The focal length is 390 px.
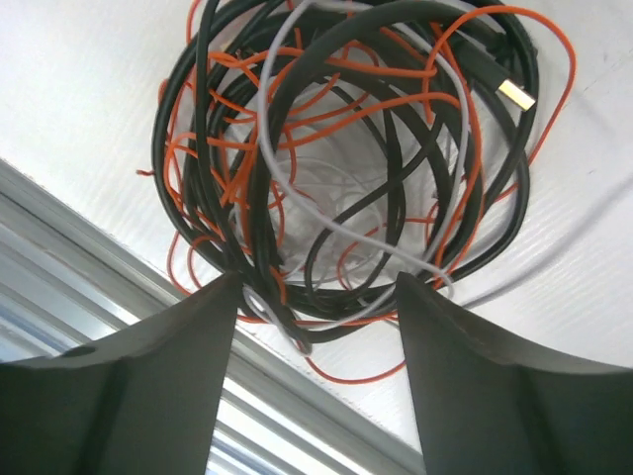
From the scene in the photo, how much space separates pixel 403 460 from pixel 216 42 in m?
0.291

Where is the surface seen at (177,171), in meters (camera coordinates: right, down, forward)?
(-0.068, -0.034, 0.187)

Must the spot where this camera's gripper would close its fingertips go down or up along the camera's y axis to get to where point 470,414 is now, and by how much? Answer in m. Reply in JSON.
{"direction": "down", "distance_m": 0.017}

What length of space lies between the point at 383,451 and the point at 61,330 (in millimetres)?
238

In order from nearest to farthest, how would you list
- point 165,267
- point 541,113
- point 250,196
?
point 250,196 → point 541,113 → point 165,267

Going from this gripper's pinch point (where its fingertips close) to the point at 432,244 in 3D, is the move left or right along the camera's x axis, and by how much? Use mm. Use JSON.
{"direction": "right", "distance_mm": 46}

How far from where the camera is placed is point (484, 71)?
0.126 meters

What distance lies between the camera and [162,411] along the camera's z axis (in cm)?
8.1

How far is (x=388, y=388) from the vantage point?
249 millimetres

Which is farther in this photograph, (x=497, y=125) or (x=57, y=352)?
(x=57, y=352)

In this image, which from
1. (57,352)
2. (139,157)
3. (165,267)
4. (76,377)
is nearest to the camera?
(76,377)

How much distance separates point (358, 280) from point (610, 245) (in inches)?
5.10

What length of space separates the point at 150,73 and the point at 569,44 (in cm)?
17.7

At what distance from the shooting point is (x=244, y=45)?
0.491 ft

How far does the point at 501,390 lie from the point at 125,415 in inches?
2.52

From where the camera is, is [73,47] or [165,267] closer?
[73,47]

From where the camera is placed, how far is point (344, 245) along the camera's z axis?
0.207 metres

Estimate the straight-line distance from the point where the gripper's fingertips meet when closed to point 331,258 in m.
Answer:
0.062

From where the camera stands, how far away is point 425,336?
10.9 cm

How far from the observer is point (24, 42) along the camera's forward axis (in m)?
0.178

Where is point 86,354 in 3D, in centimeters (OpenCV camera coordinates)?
(-4.5, 2.2, 7.4)

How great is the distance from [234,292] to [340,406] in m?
0.155

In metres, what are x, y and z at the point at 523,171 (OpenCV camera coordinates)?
(0.096, -0.033, 0.178)

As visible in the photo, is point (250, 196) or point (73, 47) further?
point (73, 47)

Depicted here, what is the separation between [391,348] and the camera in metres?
0.235

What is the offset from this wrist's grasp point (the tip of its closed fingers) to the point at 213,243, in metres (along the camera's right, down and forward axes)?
(-0.050, -0.017, 0.042)

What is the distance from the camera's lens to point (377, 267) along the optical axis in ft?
0.661
